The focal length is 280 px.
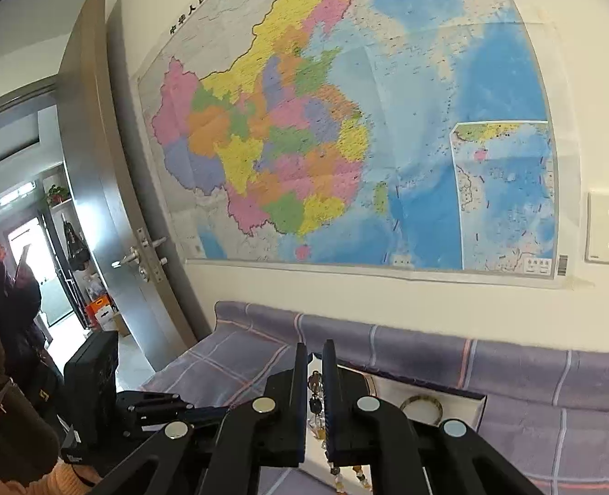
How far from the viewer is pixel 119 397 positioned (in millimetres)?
211

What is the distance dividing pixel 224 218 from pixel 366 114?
0.394 meters

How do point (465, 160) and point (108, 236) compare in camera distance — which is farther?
point (108, 236)

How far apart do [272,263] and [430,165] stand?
0.366 meters

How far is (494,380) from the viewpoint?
0.311 m

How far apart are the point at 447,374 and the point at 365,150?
1.169 ft

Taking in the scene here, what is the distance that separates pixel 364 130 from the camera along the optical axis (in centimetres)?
34.6

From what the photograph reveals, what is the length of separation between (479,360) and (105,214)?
1.094 metres

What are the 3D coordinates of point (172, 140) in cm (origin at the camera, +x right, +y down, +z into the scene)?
(-33.7, -28.5, 63.1)

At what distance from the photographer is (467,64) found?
231mm

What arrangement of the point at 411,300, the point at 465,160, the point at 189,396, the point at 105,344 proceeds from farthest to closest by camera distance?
the point at 189,396
the point at 411,300
the point at 465,160
the point at 105,344

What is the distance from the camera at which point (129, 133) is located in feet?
2.541

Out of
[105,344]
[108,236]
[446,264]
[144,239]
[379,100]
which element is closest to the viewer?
[105,344]

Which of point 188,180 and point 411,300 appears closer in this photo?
point 411,300

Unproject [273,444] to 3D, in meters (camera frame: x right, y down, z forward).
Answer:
(-0.009, 0.053, 0.062)

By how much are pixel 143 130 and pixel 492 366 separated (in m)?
1.030

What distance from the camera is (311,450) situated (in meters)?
0.297

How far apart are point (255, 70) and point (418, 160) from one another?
0.307 m

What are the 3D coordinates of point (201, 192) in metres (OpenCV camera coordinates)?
(-0.246, -0.135, 0.633)

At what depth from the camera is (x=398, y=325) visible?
1.422ft

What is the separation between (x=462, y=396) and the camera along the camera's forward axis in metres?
0.285

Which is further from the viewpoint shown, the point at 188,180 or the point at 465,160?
the point at 188,180

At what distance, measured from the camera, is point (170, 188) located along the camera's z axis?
72.7 centimetres
